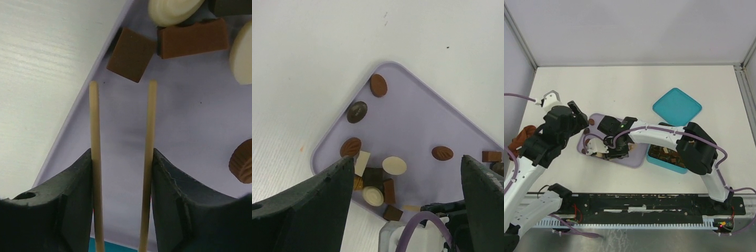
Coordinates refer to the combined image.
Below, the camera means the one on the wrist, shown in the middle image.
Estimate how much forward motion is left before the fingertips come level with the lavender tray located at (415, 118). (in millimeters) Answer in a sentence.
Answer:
Measured along the approach axis, the fingertips are short of the lavender tray located at (415, 118) by 192 millimeters.
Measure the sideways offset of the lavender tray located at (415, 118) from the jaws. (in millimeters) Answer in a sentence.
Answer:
The side-to-side move that centers the gripper on the lavender tray located at (415, 118) is 13 millimeters to the right.
